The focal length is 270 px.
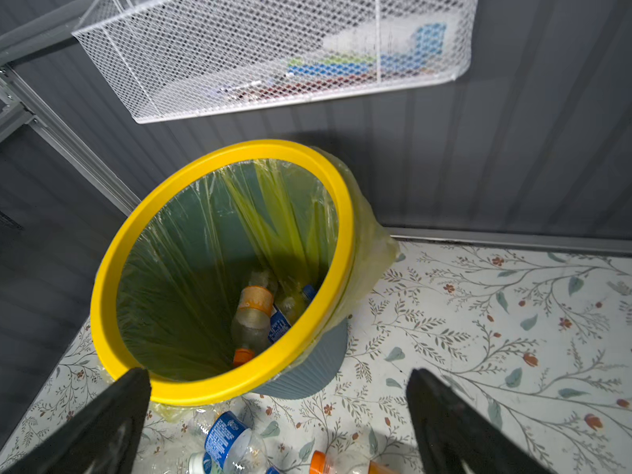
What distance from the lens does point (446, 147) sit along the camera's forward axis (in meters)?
0.427

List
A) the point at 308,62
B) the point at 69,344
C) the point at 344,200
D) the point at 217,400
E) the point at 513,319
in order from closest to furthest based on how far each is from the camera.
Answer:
the point at 217,400
the point at 344,200
the point at 308,62
the point at 513,319
the point at 69,344

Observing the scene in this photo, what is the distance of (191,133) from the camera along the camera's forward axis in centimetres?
50.4

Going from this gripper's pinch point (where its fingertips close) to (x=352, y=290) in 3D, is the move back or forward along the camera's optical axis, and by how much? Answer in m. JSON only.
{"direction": "forward", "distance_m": 0.131}

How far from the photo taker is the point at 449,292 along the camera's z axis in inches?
19.08

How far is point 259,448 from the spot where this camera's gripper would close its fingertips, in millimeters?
409

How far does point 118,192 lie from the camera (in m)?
0.709

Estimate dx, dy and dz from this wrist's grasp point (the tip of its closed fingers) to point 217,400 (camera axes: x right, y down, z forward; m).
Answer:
(-0.054, 0.057, 0.083)

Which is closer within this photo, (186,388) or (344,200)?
(186,388)

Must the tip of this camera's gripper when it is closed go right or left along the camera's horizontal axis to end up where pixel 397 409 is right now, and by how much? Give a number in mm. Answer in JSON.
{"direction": "right", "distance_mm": 128}

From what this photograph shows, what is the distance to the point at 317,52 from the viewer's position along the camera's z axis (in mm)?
263

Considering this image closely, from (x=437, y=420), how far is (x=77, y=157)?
86.4 centimetres

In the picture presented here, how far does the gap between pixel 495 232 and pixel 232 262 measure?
1.604ft

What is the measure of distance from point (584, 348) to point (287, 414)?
41.9cm

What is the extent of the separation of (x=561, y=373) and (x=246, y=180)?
48.1 cm

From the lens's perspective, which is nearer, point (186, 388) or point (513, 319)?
point (186, 388)

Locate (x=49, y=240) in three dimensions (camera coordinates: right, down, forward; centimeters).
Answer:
(-65.8, 0.8, 57.0)

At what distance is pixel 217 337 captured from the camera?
405 millimetres

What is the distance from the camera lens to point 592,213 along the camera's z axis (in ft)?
1.557

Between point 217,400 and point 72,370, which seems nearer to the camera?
point 217,400

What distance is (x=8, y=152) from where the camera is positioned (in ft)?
1.586

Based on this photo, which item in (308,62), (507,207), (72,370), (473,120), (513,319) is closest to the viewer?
(308,62)

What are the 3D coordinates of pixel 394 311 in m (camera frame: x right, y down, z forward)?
(0.130, 0.119, 0.484)

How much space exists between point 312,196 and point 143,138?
0.475m

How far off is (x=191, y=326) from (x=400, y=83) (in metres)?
0.361

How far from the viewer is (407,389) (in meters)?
0.102

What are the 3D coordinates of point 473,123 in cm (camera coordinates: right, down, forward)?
(20.8, -14.5, 39.0)
